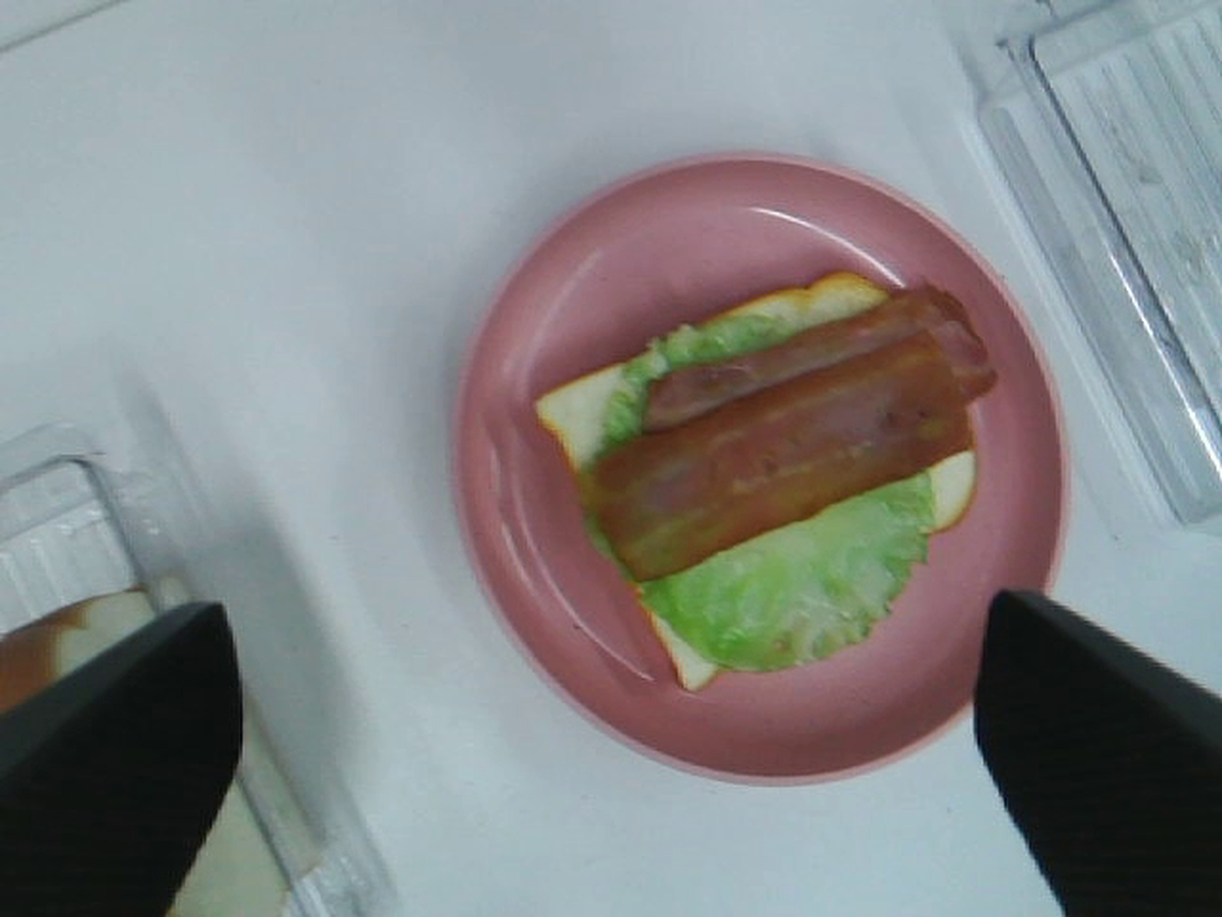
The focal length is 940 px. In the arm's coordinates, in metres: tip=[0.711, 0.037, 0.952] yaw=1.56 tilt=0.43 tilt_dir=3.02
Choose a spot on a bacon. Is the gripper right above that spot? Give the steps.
Bacon: at (684, 491)
Where the gripper would land: (561, 543)
Error right in the image ~ 0.039 m
Error up in the image ~ 0.019 m
Image right, in the arm's axes = (cos(yaw), sin(yaw)) = (cos(1.56), sin(1.56)) = (0.011, 1.000)
Image up, in the arm's axes = (-sin(yaw), cos(yaw)) = (-1.000, 0.011)
Move = error right * image right + error up * image up = 0.039 * (0.011, 1.000) + 0.019 * (-1.000, 0.011) = (-0.019, 0.039) m
Goal = tip + move = (0.711, 0.037) + (-0.019, 0.039) = (0.692, 0.076) m
Length of the move = sqrt((-0.019)**2 + 0.039**2) = 0.043 m
Lined up (within 0.02 m)? 0.043 >= 0.02, so no
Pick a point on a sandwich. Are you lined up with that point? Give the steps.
Sandwich: at (770, 467)
Where the gripper would land: (561, 543)
Error right in the image ~ 0.067 m
Error up in the image ~ 0.028 m
Image right, in the arm's axes = (cos(yaw), sin(yaw)) = (cos(1.56), sin(1.56)) = (0.011, 1.000)
Image up, in the arm's axes = (-sin(yaw), cos(yaw)) = (-1.000, 0.011)
Move = error right * image right + error up * image up = 0.067 * (0.011, 1.000) + 0.028 * (-1.000, 0.011) = (-0.027, 0.067) m
Goal = tip + move = (0.711, 0.037) + (-0.027, 0.067) = (0.684, 0.104) m
Length of the move = sqrt((-0.027)**2 + 0.067**2) = 0.072 m
Lined up (within 0.02 m)? 0.072 >= 0.02, so no
